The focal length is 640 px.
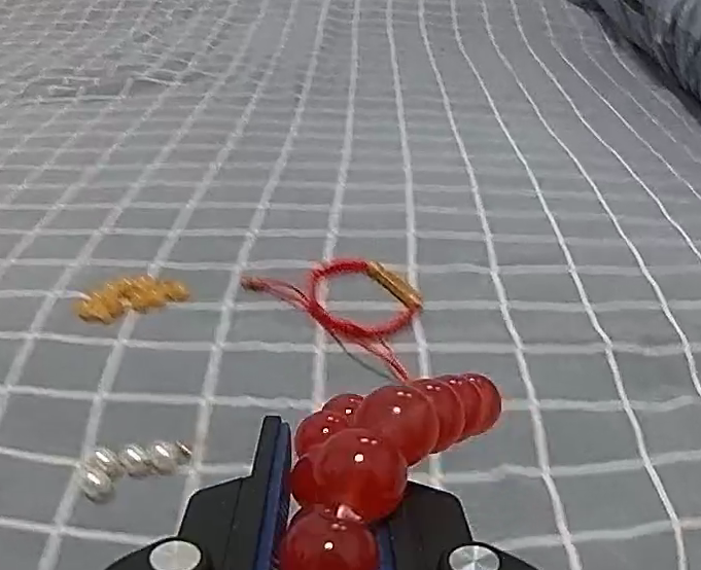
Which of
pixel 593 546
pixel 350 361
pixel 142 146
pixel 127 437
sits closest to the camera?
pixel 593 546

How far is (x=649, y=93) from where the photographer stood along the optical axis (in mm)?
744

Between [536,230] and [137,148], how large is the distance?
33.5 centimetres

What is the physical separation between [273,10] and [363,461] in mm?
944

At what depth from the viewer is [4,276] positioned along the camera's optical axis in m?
0.347

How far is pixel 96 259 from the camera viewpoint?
366 millimetres

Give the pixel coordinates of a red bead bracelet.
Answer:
(377,436)

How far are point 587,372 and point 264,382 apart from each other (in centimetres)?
16.0

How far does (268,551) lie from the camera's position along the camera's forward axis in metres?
0.078

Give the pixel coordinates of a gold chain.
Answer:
(130, 297)

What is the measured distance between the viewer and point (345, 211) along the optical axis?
430mm

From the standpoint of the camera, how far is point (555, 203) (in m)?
0.454

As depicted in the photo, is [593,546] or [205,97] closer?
[593,546]

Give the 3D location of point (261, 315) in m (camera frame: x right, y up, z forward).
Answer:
(-0.046, -0.016, 0.330)

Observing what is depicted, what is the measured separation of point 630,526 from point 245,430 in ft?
0.552

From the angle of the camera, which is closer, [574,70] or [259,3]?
[574,70]

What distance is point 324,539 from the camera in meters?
0.080

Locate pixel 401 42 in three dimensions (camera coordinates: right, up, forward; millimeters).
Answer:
(72, 333, 827)

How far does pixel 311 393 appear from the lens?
28.6 centimetres
